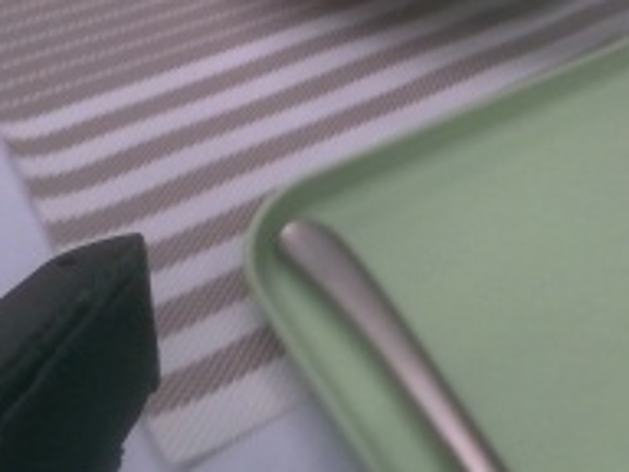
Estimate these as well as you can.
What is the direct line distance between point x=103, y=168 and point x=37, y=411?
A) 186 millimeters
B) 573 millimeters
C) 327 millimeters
A) 186 millimeters
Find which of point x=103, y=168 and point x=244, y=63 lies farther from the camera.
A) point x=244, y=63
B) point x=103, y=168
A) point x=244, y=63
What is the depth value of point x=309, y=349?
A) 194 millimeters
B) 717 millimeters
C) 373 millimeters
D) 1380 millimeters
A) 194 millimeters
